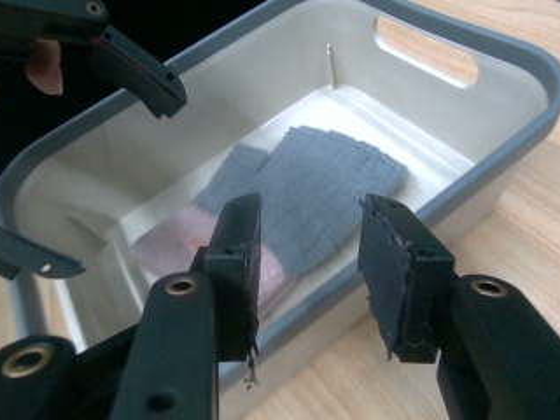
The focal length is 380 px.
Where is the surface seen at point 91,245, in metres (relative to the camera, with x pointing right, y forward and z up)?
(-0.137, 0.274, -0.026)

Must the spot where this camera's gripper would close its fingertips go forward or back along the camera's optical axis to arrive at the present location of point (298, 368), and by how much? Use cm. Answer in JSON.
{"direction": "forward", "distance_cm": 9.0}

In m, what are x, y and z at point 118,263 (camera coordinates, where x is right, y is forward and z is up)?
(-0.116, 0.270, -0.038)

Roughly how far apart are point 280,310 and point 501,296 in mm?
159

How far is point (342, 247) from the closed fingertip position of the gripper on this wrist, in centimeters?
12.0

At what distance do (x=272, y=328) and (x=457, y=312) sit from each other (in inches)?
3.06

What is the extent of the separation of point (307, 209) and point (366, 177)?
0.135 ft

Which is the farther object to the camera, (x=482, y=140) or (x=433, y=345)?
(x=482, y=140)

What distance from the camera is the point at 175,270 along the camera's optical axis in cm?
20.2

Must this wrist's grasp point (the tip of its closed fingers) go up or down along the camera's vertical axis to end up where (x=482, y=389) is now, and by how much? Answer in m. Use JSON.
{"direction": "down", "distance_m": 0.022}

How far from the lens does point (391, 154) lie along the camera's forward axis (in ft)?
0.90

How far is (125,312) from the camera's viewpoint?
24.6cm

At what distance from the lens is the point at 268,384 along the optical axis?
0.617ft

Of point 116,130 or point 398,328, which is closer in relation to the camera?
point 398,328

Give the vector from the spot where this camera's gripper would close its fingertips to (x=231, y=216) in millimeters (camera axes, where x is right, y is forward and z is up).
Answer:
(-19, -17, 7)

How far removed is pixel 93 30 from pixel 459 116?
0.685 feet

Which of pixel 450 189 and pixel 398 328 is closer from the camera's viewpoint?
pixel 398 328

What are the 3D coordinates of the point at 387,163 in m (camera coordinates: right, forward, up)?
(0.066, 0.234, 0.028)

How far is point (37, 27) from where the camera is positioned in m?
0.14

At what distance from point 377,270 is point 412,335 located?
0.02 m

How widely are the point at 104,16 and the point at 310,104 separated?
0.649ft

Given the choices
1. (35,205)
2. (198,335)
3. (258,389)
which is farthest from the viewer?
(35,205)

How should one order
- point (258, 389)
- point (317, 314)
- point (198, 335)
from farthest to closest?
point (258, 389) > point (317, 314) > point (198, 335)

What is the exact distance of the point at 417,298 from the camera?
77mm

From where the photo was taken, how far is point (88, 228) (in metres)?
0.27

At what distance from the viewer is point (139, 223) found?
288 mm

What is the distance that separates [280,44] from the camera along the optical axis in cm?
28.5
